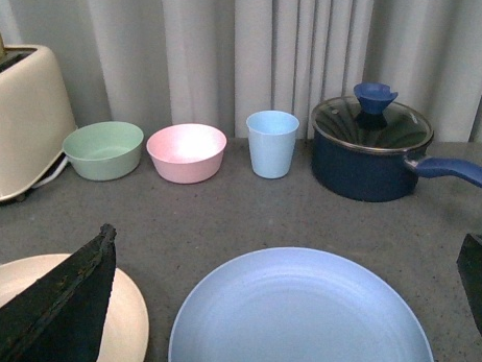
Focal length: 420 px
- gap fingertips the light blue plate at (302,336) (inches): 12.7
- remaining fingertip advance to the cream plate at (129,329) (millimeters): 167
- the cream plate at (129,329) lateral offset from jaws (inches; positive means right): -4.6
